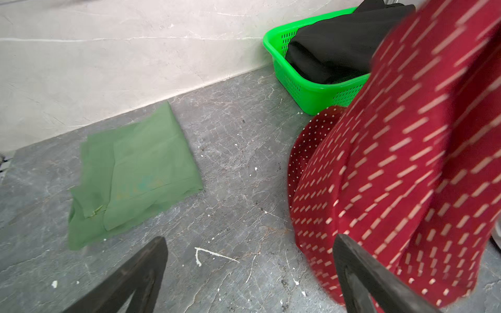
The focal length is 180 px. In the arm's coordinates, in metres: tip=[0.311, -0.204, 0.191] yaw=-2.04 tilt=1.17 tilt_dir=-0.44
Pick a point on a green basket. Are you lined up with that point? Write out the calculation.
Green basket: pixel (314, 96)
Spot straight below the gripper: (261, 282)
Offset right in the picture ≈ 0.116 m
Offset up in the picture ≈ 0.269 m
Picture right, in the arm's axes = (cos(yaw), sin(yaw)) = (cos(-2.04), sin(-2.04)) = (-0.452, -0.892)
Picture up, in the arm's axes = (-sin(yaw), cos(yaw)) = (0.892, -0.452)
Move = offset right × picture right + offset up × picture up = 0.116 × (-0.452, -0.892) + 0.269 × (0.892, -0.452) = (0.188, -0.225) m
Goal = tip + move = (0.311, -0.204) + (0.188, -0.225) = (0.499, -0.429) m
Length of the move = √(0.188² + (-0.225)²) = 0.293 m
Lined up (within 0.02 m)? 0.293 ≥ 0.02, so no
